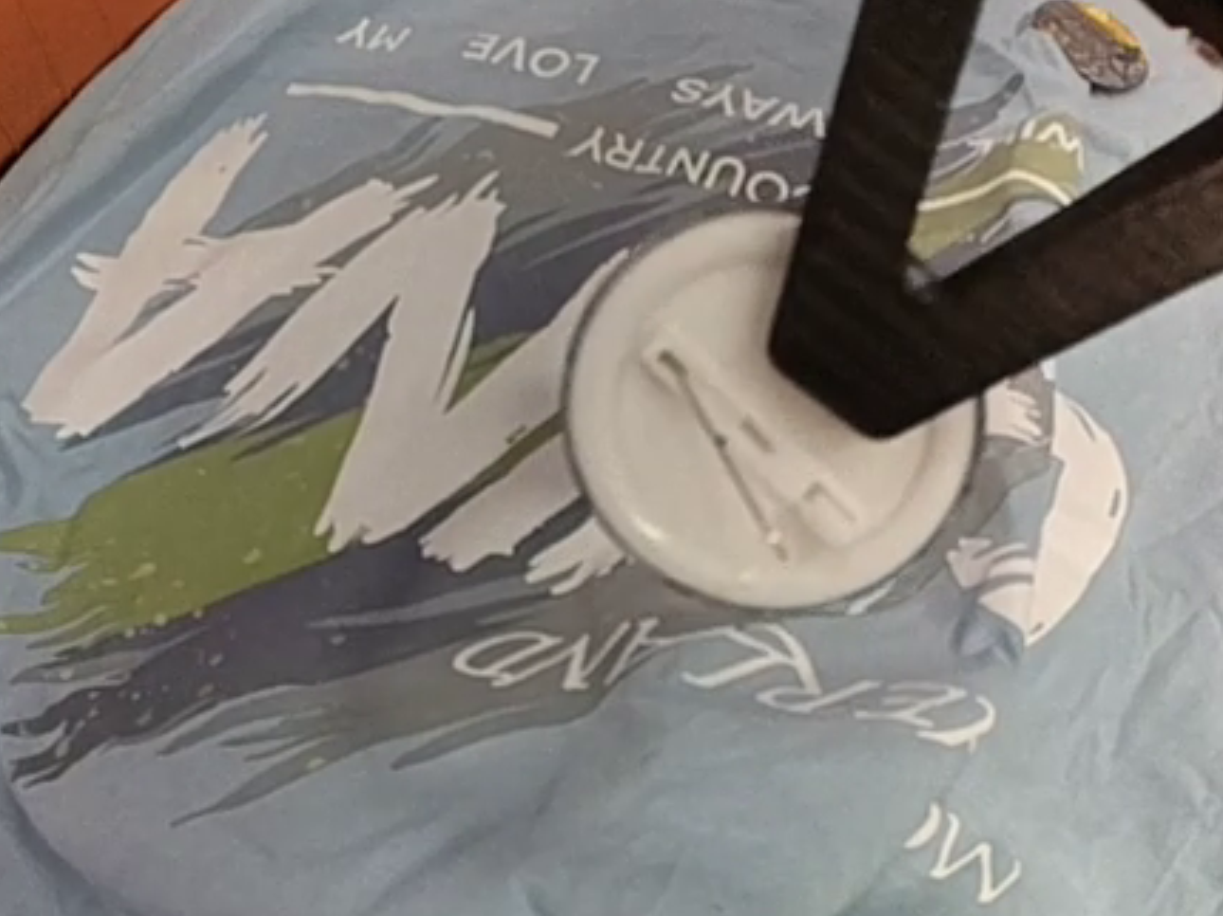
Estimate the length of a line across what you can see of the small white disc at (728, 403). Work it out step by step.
Real span ≈ 4.1 cm
Edge pixels: (613, 282), (892, 574)
Apparent span = sqrt((892 - 613)^2 + (574 - 282)^2) = 404 px
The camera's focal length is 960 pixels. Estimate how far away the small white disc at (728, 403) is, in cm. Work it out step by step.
Distance from the camera = focal length * real span / apparent span = 960 * 4.1 / 404 = 9.7 cm
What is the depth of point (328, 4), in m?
0.282
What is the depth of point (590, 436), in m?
0.096
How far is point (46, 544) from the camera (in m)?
0.208
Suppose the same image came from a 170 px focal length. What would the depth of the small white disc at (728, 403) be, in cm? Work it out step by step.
Distance from the camera = focal length * real span / apparent span = 170 * 4.1 / 404 = 1.7 cm
